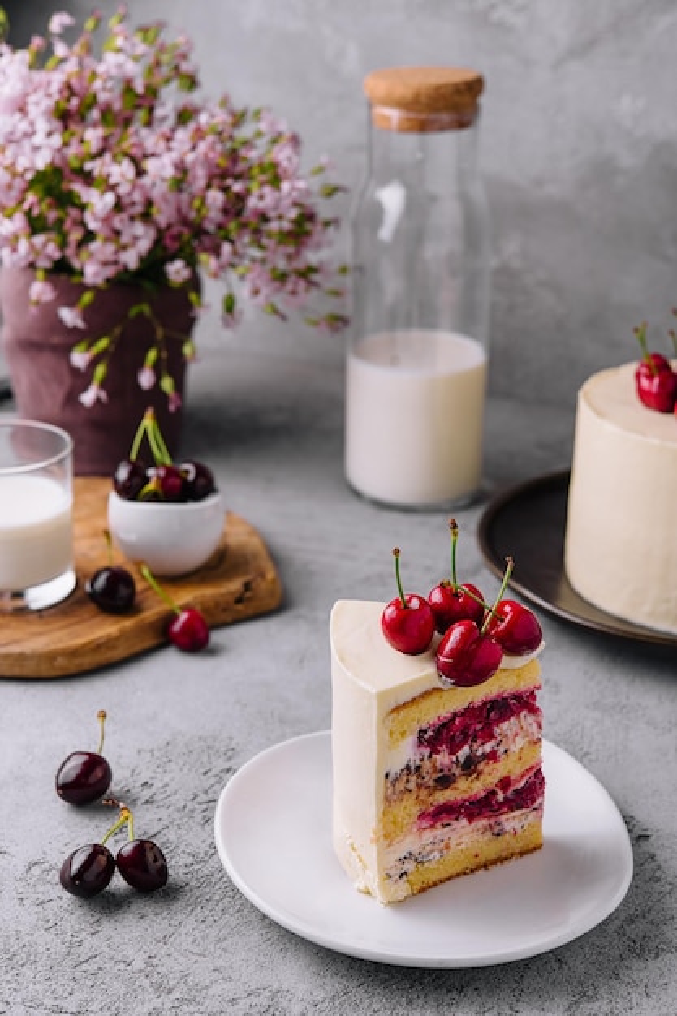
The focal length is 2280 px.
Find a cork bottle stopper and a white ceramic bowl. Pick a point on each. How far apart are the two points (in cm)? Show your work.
Cork bottle stopper: pixel (424, 98), depth ~ 131.2 cm
White ceramic bowl: pixel (168, 531), depth ~ 127.4 cm
Offset in the image plane ~ 28.9 cm
Depth offset = 131.2 - 127.4 = 3.8 cm
Total distance = sqrt(offset in the image plane**2 + depth offset**2) = sqrt(28.9**2 + 3.8**2) = 29.1 cm
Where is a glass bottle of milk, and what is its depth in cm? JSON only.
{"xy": [419, 294], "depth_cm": 140.9}
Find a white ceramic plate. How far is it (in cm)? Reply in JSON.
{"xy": [445, 912], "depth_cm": 102.6}
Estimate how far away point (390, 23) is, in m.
1.522
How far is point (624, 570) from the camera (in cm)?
122.8
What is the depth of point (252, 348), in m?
1.701
